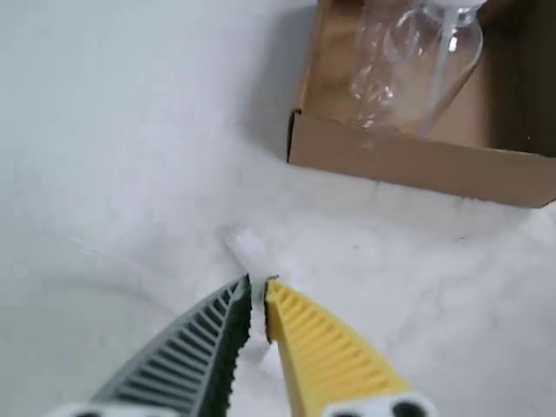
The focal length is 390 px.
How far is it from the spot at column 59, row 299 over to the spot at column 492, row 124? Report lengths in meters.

0.288 m

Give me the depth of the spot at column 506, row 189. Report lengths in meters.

0.231 m

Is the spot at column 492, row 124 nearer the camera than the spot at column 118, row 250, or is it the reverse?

the spot at column 118, row 250

